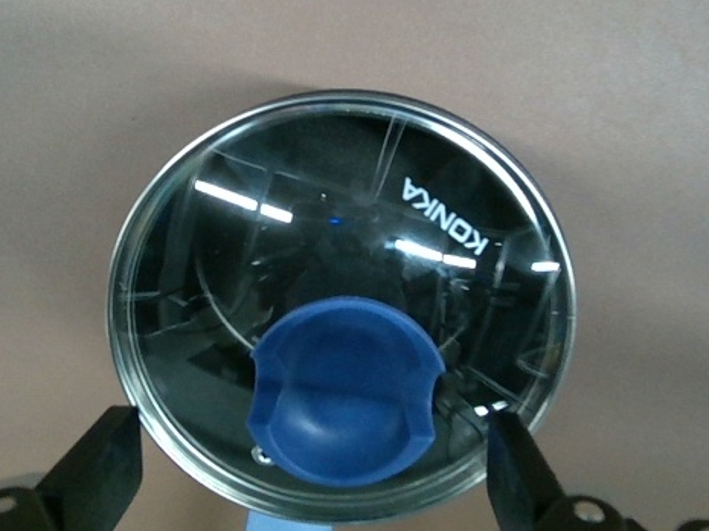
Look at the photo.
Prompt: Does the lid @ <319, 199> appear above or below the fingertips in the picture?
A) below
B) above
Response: B)

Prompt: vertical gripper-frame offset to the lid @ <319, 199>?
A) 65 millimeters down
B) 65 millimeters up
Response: B)

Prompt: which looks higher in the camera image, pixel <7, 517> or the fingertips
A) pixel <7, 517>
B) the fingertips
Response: B)

